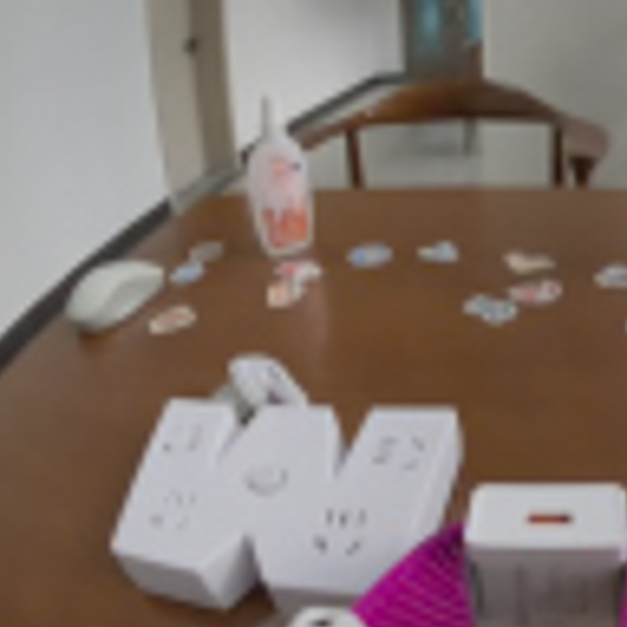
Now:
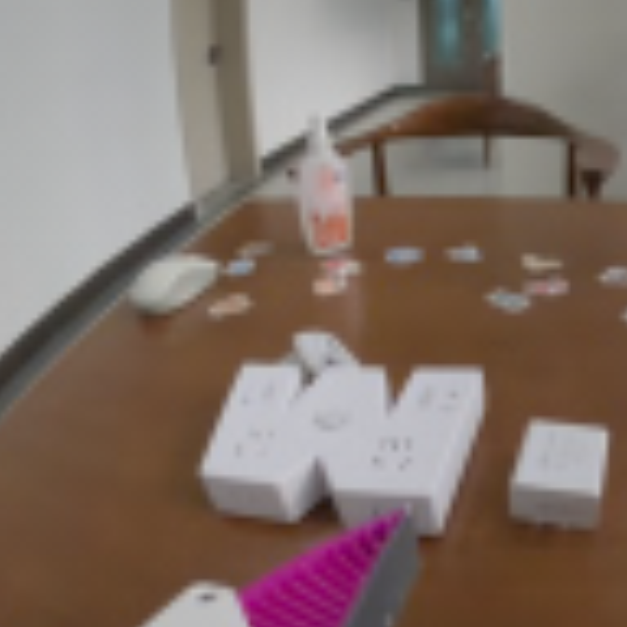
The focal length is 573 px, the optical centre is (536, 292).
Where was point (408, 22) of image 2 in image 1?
[389, 10]
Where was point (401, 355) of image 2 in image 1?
[361, 385]
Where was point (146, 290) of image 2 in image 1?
[84, 302]
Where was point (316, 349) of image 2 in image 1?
[256, 379]
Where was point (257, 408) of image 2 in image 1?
[181, 461]
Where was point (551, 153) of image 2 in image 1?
[537, 138]
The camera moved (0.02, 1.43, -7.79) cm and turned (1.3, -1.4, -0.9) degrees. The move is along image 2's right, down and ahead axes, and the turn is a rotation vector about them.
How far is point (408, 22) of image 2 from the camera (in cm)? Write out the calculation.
Match in image 1: (389, 10)
Lens distortion: too large to triangulate
Depth ≈ 676.2 cm
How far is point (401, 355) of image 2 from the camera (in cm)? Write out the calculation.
Match in image 1: (361, 385)
Lens distortion: too large to triangulate
Depth ≈ 41.9 cm
